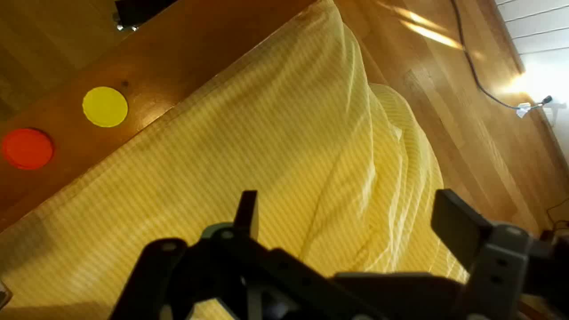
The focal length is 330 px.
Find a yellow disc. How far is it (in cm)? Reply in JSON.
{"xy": [105, 106], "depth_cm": 36.0}
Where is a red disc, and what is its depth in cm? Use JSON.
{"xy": [28, 149], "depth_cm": 34.5}
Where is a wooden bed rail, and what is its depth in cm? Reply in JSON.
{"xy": [156, 75], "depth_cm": 36.8}
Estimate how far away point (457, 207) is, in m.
0.138
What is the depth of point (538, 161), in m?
1.827
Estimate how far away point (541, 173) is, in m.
1.853
